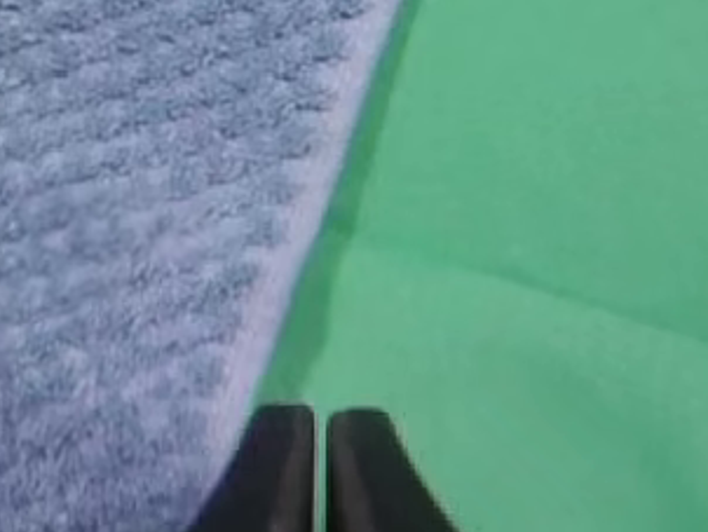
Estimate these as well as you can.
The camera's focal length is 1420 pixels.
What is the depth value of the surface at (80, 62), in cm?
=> 23.5 cm
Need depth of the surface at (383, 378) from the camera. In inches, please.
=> 9.4 in
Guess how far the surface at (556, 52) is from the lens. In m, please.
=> 0.241 m
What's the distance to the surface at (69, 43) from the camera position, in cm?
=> 23.5 cm
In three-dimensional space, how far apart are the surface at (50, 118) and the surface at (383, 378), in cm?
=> 7.0 cm
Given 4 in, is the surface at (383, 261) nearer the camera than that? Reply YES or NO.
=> NO
